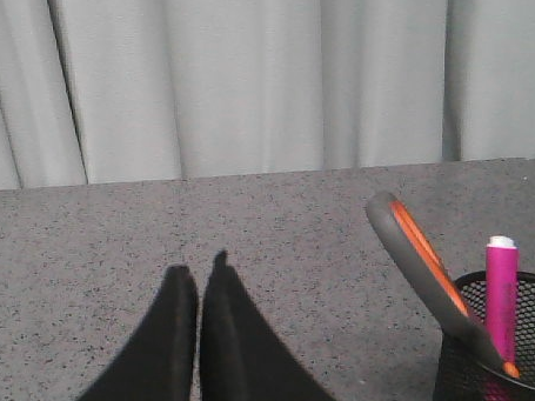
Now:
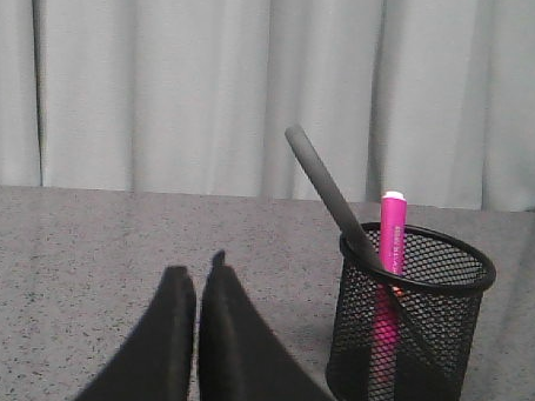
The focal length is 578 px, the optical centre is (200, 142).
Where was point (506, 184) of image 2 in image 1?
out of view
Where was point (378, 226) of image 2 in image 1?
[481, 278]
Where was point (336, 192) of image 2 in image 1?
[442, 293]
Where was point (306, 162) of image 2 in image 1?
[399, 257]
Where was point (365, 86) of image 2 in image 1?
[438, 34]
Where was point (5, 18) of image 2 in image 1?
[19, 13]
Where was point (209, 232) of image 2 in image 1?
[272, 230]
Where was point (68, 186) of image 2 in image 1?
[115, 180]
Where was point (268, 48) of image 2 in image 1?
[321, 5]
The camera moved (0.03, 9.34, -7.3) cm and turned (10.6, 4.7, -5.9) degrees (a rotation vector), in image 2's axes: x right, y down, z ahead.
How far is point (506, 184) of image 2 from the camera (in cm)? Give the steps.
Same point in image 1: out of view, so can't triangulate
Depth ~ 76.1 cm
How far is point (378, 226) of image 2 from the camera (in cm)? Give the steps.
Same point in image 1: (481, 278)
Lens distortion: small
Without the rotation = (481, 278) rotated by (-10.6, -4.7, 5.9) degrees = (420, 418)
Parallax in y = 418 - 226 = 192 px
Pixels from centre = 418 - 142 = 276 px
Depth = (focal length * move down - pixels from centre * move ahead) / parallax = (578 * 9.34 - 276 * (-7.3)) / 192 = (5398.52 - (-2014.8)) / 192 = 7413.32 / 192 = 38.6 cm
